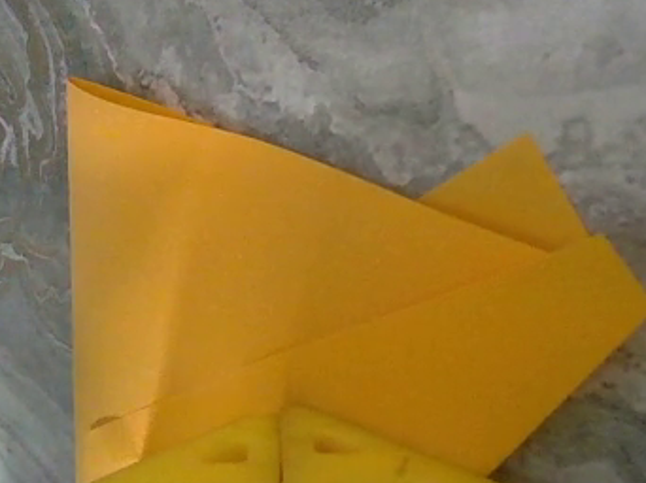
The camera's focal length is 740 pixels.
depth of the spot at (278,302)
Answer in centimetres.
Roughly 9.2cm.
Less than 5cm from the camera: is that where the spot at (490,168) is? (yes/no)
No
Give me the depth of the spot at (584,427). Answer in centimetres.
The camera is 7.0cm from the spot at (584,427).
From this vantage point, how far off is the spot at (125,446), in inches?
About 5.0in from the camera.
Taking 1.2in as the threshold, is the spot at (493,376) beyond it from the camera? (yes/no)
Yes
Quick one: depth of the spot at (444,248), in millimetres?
Roughly 74mm.
